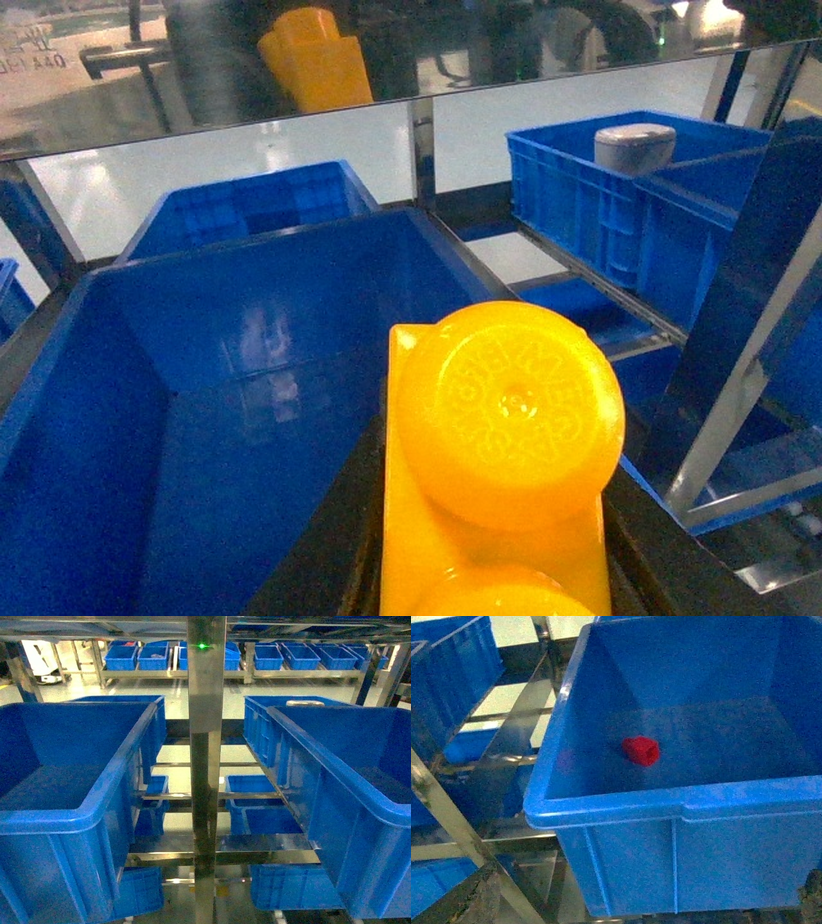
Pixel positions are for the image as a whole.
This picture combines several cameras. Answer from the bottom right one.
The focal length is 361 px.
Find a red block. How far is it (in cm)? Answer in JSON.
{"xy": [640, 749], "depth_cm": 55.9}
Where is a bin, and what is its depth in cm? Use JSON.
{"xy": [702, 810], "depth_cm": 24.1}
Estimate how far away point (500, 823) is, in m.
0.521
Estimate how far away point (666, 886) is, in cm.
32.4
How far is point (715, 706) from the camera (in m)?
0.690
